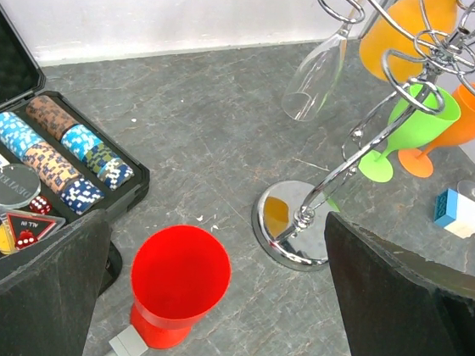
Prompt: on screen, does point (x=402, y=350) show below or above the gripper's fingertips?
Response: below

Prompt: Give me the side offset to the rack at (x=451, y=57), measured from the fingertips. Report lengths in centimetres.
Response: 19.2 centimetres right

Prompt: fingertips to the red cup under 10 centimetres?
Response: no

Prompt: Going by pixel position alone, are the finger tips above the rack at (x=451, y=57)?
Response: no

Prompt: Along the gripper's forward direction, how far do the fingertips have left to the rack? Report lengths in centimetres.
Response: around 18.6 centimetres

